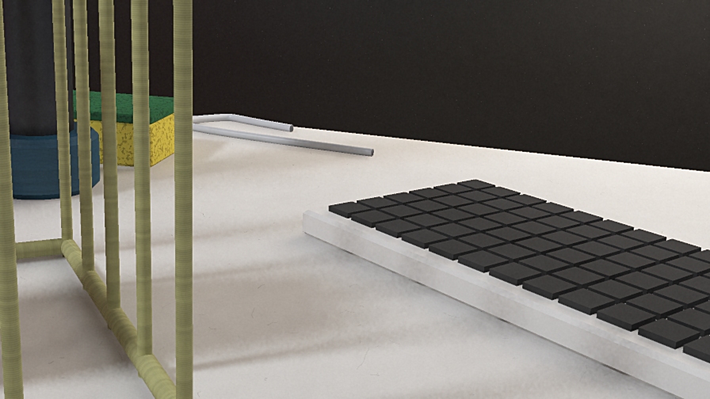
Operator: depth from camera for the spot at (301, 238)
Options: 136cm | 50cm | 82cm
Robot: 50cm
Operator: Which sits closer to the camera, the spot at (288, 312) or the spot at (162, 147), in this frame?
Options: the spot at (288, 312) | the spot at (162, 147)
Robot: the spot at (288, 312)
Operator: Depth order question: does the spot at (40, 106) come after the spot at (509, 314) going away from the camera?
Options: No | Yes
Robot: Yes
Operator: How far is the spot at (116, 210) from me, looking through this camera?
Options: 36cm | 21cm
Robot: 36cm
